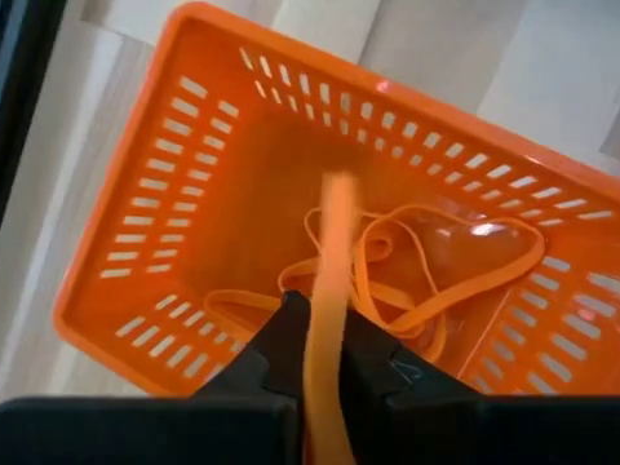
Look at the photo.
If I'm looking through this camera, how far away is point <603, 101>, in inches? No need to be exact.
About 6 in
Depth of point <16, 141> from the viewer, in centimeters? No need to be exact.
About 19 cm
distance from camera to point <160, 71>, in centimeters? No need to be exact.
About 12 cm
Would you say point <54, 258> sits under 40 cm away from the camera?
Yes
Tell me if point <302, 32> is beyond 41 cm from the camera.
No
